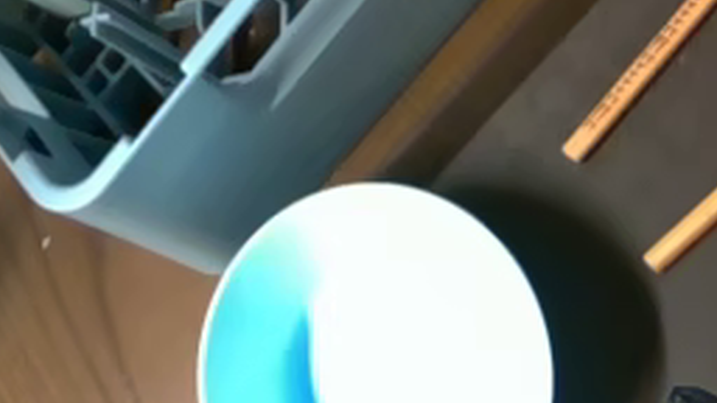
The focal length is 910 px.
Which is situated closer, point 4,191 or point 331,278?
point 331,278

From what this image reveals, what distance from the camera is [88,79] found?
0.413 metres

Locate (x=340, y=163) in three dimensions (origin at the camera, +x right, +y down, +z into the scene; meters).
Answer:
(-0.009, -0.015, 0.367)

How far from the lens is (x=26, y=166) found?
30.3 centimetres

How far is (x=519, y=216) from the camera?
333 millimetres

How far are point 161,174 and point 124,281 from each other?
4.50 inches

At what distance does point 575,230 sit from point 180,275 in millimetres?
163

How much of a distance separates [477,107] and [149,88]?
152 mm

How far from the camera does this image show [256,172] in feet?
1.102

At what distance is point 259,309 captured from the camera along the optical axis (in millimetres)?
332

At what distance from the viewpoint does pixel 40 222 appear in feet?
1.406

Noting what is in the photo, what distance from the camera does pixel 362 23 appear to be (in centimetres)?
32.3

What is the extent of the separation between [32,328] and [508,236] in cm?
22.7

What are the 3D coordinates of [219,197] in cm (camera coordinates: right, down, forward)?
(-5.1, -0.2, 33.1)

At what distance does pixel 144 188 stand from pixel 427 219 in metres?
0.094

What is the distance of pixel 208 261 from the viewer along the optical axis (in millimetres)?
357

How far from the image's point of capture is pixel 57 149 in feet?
1.099

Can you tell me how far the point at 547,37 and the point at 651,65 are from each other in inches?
1.49

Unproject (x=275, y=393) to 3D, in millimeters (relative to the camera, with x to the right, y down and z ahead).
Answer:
(-31, 70, 337)
